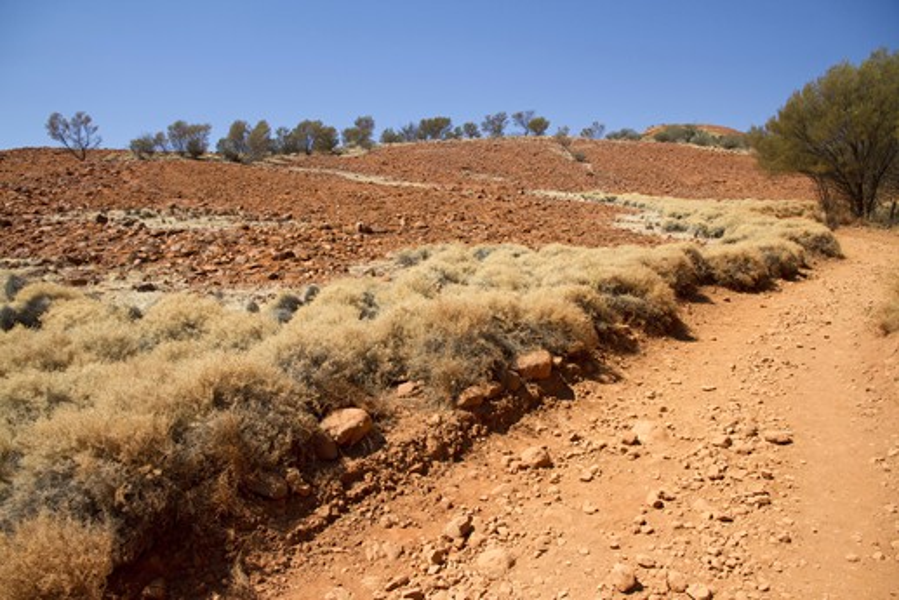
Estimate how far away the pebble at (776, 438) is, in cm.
422.3
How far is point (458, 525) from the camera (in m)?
3.57
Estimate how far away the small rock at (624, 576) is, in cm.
298.8
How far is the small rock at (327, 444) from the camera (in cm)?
398.8
